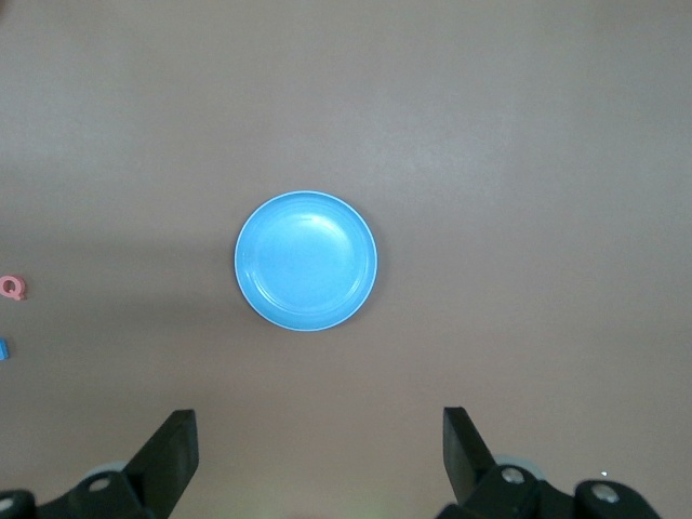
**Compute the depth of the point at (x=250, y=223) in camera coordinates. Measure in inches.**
22.5 inches

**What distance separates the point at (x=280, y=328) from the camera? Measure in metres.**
0.619 metres

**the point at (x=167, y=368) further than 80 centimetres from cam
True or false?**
false

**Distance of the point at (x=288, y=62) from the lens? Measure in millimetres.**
559 millimetres

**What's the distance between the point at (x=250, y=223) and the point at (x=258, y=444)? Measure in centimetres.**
34.7 centimetres

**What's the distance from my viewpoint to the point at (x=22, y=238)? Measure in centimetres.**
58.9 centimetres

